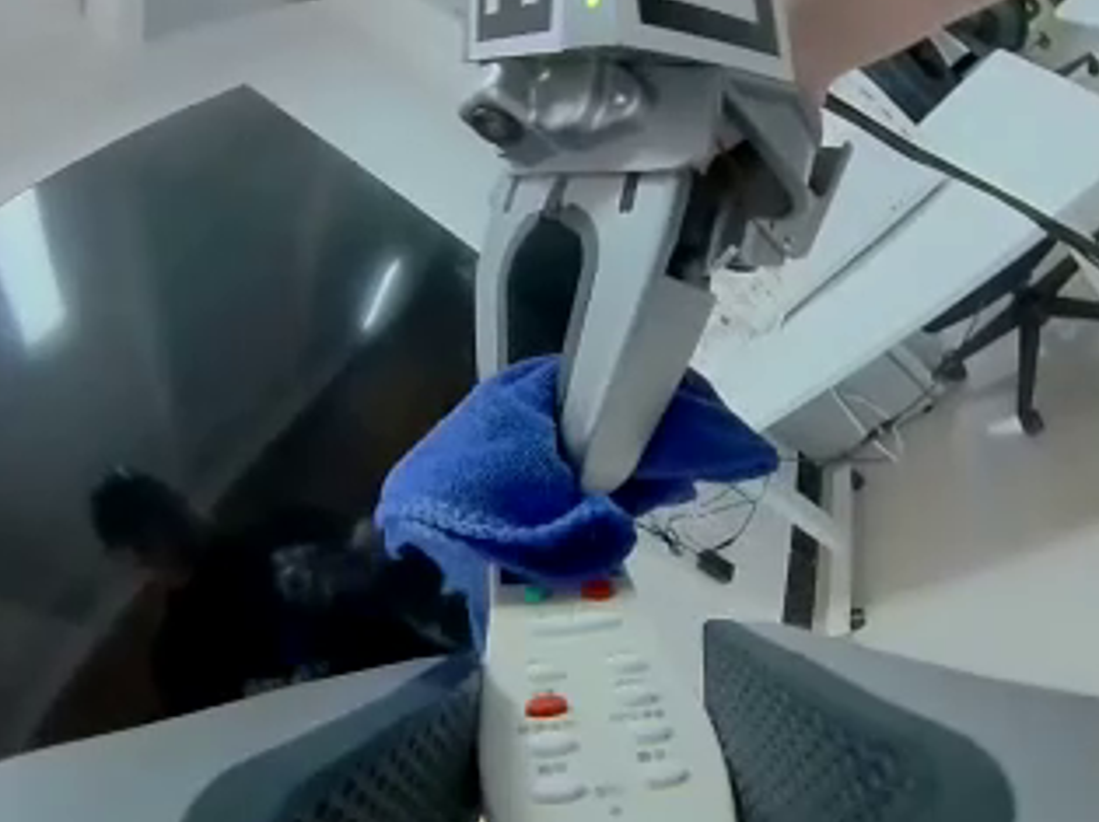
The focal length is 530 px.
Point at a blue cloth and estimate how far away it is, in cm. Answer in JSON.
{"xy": [484, 494], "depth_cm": 12.6}
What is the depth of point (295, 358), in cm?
47.6
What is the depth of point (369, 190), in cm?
62.6
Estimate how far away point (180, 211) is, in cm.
47.4
